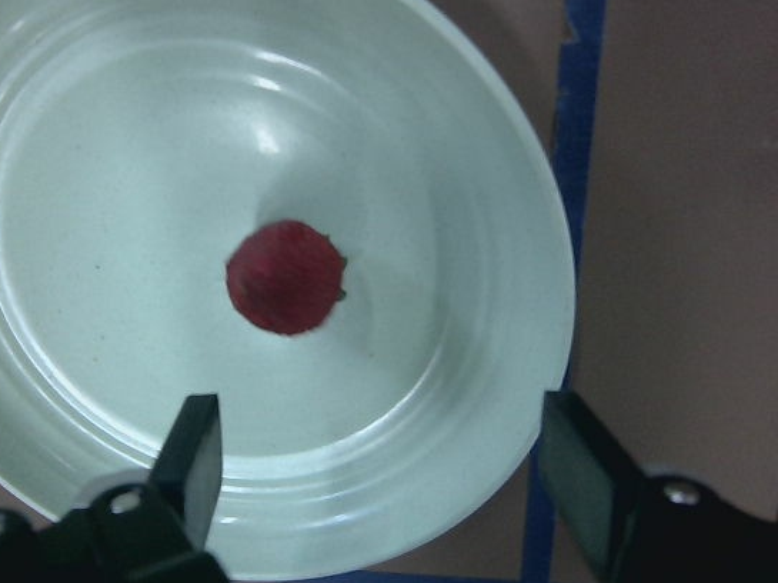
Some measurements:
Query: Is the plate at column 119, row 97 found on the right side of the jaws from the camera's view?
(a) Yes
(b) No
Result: (b)
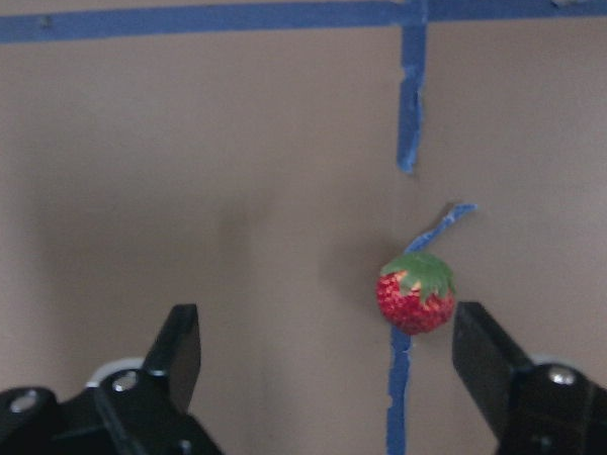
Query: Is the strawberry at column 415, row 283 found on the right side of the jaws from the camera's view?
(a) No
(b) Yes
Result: (b)
